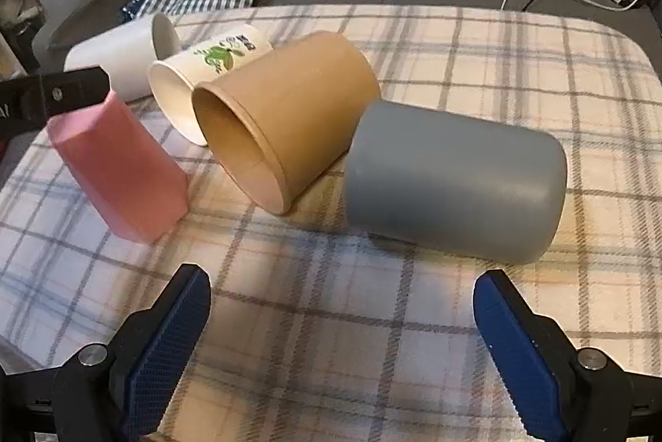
[request] If the photo were rotated 180 degrees, would the brown paper cup at pixel column 281, row 117 be to the left or right of the pink cup at pixel column 131, row 180?
[reply] Left.
[request] In image coordinates where y increases downward, which object has the smaller y value: the white cup at pixel column 173, row 77 or the pink cup at pixel column 131, row 180?
[reply] The white cup.
[request] Starting above the white cup at pixel column 173, row 77, does the gripper need to move right in the image to reach the brown paper cup at pixel column 281, row 117?
[reply] Yes.
